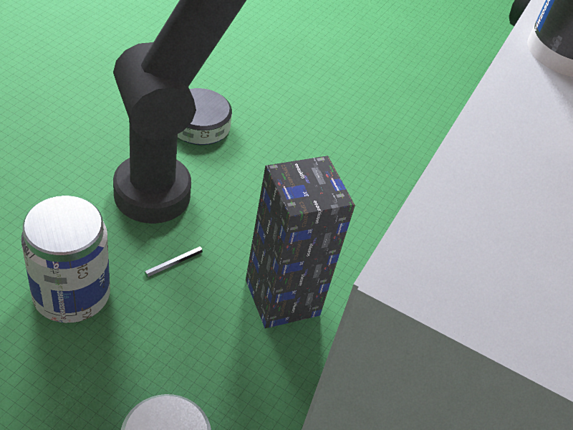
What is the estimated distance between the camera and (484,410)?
436mm

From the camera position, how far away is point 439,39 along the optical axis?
4.141 feet

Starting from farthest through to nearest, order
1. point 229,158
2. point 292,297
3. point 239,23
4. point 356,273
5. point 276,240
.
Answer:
point 239,23
point 229,158
point 356,273
point 292,297
point 276,240

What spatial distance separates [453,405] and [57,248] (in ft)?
1.391

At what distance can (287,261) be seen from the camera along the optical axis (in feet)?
2.441

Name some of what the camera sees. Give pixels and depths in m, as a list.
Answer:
- jar (66, 258): 0.718 m

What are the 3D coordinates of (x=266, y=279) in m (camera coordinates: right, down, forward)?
(-0.021, 0.068, 0.791)

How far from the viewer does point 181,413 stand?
2.336 ft

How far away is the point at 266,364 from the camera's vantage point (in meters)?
0.801

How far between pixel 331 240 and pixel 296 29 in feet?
1.899

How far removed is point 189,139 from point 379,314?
618mm

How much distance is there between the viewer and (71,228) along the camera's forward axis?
733 millimetres

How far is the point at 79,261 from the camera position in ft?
2.391

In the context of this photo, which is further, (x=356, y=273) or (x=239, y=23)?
(x=239, y=23)

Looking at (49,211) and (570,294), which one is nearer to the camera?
(570,294)

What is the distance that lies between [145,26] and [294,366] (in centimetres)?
62.6

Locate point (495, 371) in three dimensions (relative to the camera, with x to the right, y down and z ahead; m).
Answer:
(0.114, 0.086, 0.410)

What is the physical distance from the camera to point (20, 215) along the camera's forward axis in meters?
0.886
